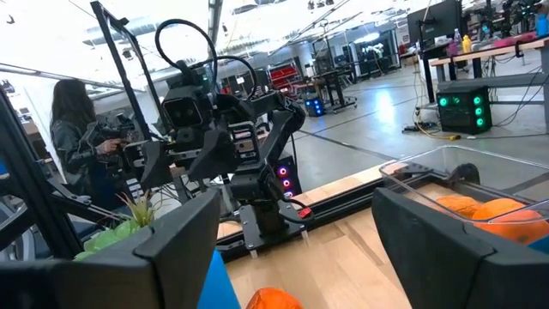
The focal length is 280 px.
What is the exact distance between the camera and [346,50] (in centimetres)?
544.4

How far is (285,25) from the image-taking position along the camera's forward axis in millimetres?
5099

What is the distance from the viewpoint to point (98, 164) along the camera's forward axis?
170.3cm

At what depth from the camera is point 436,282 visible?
72 mm

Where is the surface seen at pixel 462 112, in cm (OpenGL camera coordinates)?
(206.7, 43.9, -301.4)

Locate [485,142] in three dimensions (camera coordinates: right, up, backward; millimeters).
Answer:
(2070, 99, -2687)

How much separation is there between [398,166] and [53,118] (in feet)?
6.428

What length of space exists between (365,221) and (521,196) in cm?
24.9

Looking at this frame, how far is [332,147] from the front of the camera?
12.978 ft

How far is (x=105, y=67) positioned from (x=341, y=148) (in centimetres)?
390.3

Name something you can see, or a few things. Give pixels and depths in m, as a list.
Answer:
- person (72, 129): 1.672 m

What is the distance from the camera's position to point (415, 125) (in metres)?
3.638

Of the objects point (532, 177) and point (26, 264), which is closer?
point (26, 264)

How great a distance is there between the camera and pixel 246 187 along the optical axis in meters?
0.495

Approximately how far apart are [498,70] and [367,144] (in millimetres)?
1810

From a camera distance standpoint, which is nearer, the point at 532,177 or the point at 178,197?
the point at 532,177

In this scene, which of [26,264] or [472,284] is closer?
[26,264]

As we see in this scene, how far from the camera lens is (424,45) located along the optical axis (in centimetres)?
354.9
